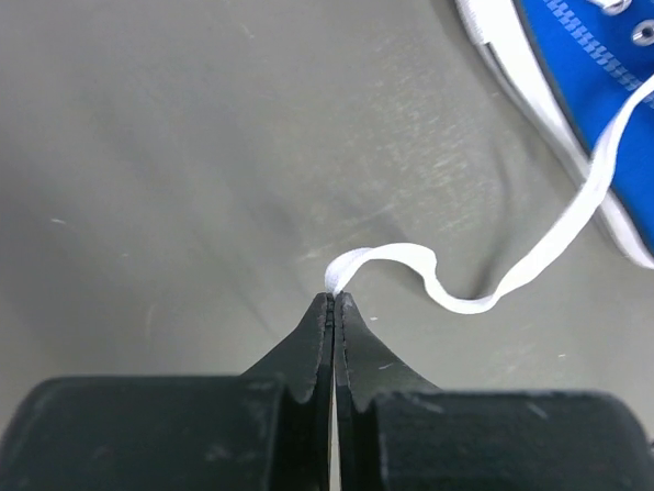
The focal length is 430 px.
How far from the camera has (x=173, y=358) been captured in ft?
0.633

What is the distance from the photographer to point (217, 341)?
0.643ft

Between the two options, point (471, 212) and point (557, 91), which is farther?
point (471, 212)

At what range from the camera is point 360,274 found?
0.205 metres

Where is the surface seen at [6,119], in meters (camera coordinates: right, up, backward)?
(-0.120, 0.047, -0.160)

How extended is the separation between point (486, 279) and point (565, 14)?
12.3 centimetres

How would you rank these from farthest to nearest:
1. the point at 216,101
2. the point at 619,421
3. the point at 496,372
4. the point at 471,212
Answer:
the point at 496,372 > the point at 471,212 > the point at 216,101 > the point at 619,421

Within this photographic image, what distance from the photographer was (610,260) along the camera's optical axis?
239 millimetres

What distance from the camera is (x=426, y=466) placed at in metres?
0.030

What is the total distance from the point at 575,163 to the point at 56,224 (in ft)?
0.759

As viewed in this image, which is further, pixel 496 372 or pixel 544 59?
pixel 496 372

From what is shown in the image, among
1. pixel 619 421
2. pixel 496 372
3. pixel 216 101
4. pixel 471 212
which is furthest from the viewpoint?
pixel 496 372

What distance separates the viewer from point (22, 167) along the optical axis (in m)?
0.164

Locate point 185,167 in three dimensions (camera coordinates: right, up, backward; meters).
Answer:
(-0.058, 0.032, -0.178)

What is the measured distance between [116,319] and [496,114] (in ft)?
0.647

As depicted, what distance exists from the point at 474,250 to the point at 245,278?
115mm

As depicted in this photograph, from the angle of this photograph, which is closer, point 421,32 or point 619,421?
point 619,421

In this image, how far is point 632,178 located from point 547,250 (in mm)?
50

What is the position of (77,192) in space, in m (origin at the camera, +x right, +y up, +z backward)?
(-0.099, 0.021, -0.170)

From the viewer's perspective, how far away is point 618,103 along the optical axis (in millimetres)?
183

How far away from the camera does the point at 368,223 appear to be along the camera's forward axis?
0.201 m

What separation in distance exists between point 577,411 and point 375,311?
0.181 m

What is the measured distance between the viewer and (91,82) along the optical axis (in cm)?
16.4
